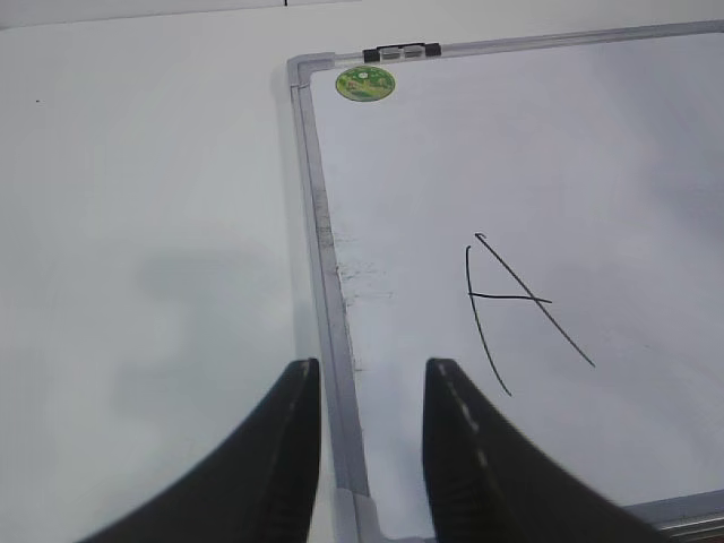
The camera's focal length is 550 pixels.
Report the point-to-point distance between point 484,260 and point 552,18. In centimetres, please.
33.4 cm
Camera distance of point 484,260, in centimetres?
38.8 cm
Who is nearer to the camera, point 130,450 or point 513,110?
point 130,450
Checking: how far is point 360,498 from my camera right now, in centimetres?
29.3 cm
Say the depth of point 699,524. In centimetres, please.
28.3 cm
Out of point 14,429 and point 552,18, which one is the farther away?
point 552,18
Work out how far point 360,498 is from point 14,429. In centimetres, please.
19.8 cm
